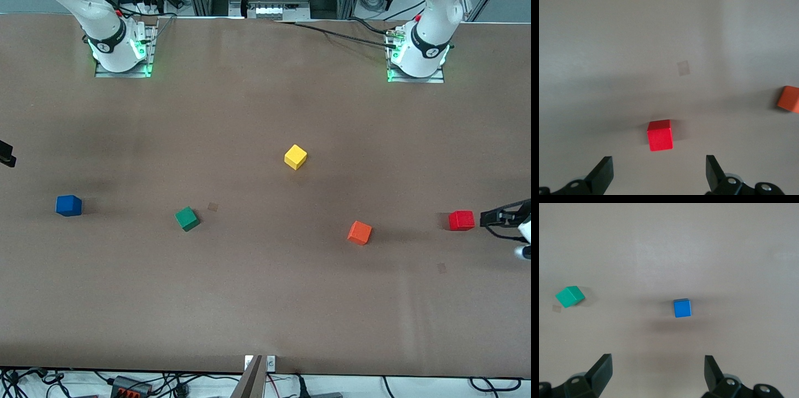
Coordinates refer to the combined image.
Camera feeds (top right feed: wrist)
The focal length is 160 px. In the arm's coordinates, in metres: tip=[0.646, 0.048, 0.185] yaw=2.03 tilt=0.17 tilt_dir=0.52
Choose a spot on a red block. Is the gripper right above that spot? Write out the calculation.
Red block: at (660, 135)
Spot straight below the gripper: (664, 104)
Gap right in the image ~ -0.011 m
Gap up in the image ~ -0.051 m
Image right, in the arm's axes = (cos(yaw), sin(yaw)) = (cos(2.03), sin(2.03)) = (-0.443, 0.896)
Image up, in the arm's axes = (-sin(yaw), cos(yaw)) = (-0.896, -0.443)
Move = gap right * image right + gap up * image up = -0.011 * (-0.443, 0.896) + (-0.051) * (-0.896, -0.443) = (0.051, 0.013) m
New position = tip + move = (0.646, 0.048) + (0.051, 0.013) = (0.697, 0.061) m
Length of the move = sqrt(0.051**2 + 0.013**2) = 0.053 m
Lined up (within 0.02 m)? 0.053 >= 0.02, so no
